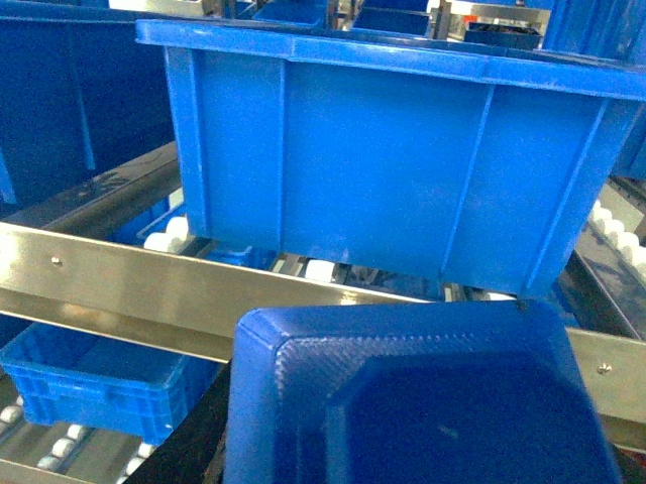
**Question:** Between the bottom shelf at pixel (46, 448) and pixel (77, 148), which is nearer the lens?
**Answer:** Pixel (77, 148).

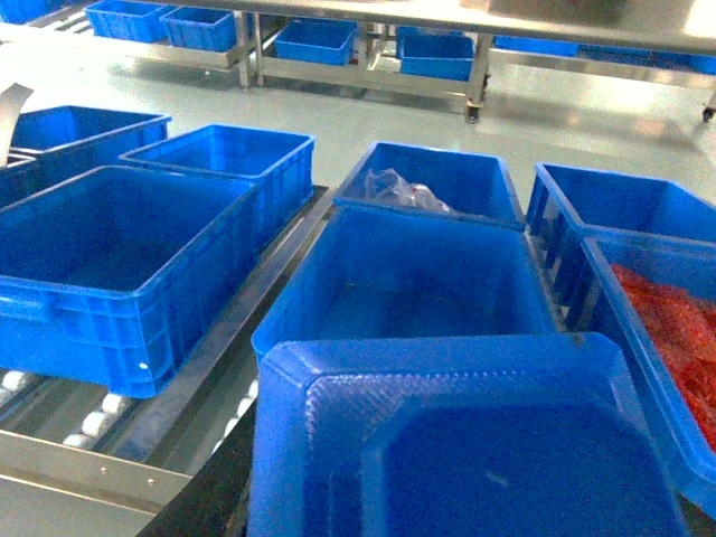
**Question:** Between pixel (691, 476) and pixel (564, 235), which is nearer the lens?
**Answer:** Pixel (691, 476).

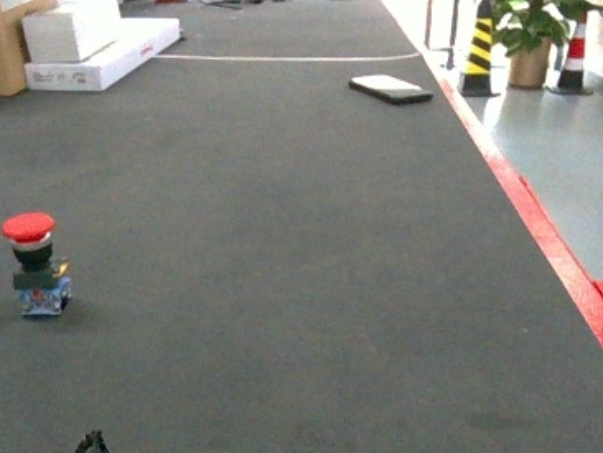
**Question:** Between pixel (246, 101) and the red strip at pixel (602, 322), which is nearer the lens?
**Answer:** The red strip at pixel (602, 322).

